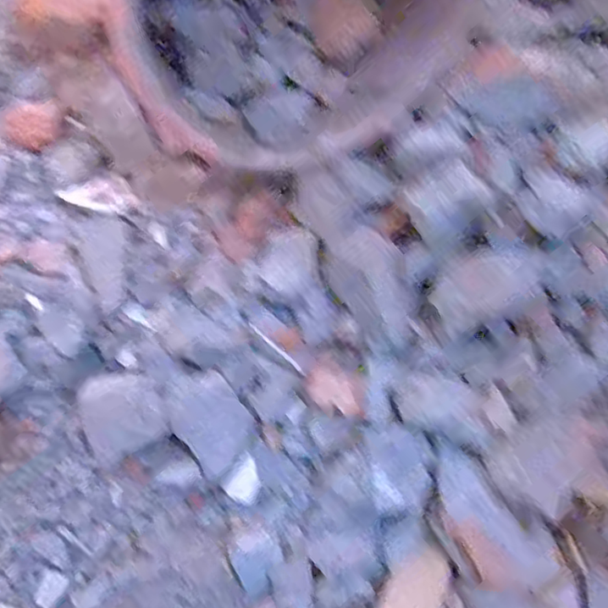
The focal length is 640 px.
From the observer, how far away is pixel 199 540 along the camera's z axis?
48.1 centimetres

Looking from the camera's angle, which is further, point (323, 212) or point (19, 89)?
point (19, 89)

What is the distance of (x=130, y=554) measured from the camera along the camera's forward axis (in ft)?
1.585

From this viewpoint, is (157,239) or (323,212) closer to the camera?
(323,212)

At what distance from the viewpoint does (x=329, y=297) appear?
0.458 metres

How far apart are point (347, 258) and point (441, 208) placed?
0.073m

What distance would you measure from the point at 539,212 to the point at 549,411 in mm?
140

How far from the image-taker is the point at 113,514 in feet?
1.593

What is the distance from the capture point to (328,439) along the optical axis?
46.8cm

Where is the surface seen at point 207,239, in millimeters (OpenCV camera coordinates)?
(-75, -50, 497)

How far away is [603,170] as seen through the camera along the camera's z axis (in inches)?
18.11

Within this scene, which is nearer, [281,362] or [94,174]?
[281,362]

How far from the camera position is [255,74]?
1.430ft

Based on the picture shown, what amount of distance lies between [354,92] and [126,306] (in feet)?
0.759

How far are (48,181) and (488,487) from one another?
41.6 cm

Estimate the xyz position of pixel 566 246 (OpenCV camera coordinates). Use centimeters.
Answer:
(18.6, -4.1, 45.2)

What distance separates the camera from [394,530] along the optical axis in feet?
1.497

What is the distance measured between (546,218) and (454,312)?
0.093 m

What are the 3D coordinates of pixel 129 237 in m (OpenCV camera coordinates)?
(-0.138, -0.053, 0.505)

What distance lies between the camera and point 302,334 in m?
0.464

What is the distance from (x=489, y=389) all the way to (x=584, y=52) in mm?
257
